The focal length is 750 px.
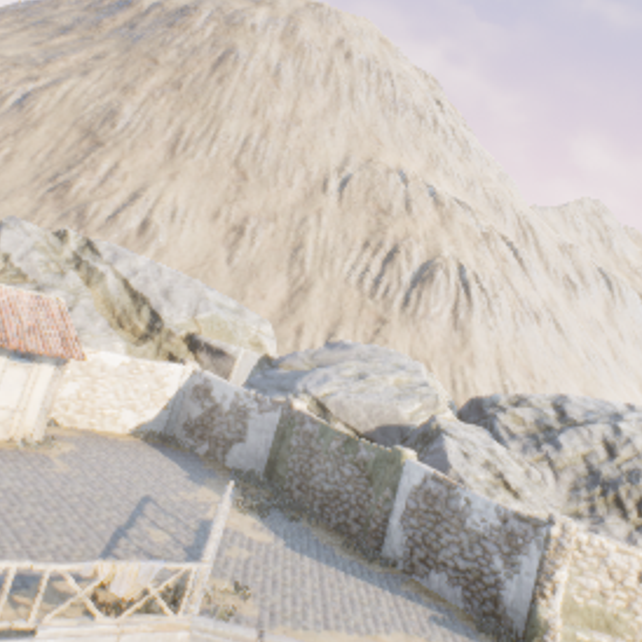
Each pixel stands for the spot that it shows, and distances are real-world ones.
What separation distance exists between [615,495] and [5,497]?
18977mm

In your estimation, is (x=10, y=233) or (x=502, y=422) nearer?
(x=502, y=422)

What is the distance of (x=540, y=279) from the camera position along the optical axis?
75.0 meters

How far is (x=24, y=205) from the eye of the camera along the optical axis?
58799mm

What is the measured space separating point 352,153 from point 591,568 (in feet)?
204

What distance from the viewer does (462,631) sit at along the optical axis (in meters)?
20.1

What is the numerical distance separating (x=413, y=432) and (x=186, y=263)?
32.4 m

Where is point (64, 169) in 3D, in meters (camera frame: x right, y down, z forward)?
(-20.75, -12.72, 62.81)

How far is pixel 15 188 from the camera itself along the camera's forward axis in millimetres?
60376

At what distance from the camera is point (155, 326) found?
35199mm

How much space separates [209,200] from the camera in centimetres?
6412

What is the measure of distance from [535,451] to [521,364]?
30.8m

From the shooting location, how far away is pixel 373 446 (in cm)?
2569

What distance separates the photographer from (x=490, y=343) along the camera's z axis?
58.6m

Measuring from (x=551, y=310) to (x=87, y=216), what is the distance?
1654 inches

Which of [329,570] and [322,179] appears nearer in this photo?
[329,570]

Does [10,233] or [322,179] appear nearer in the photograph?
[10,233]

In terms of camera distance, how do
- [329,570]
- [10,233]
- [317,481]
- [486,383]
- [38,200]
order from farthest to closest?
[38,200] > [486,383] > [10,233] > [317,481] > [329,570]

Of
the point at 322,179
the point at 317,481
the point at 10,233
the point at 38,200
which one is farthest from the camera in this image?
the point at 322,179

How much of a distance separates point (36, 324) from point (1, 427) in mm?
3384

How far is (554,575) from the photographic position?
19849mm

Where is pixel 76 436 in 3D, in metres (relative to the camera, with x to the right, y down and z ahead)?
(-8.70, 3.93, 29.49)

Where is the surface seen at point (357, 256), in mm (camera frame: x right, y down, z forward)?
(3246, -5629, 62860)
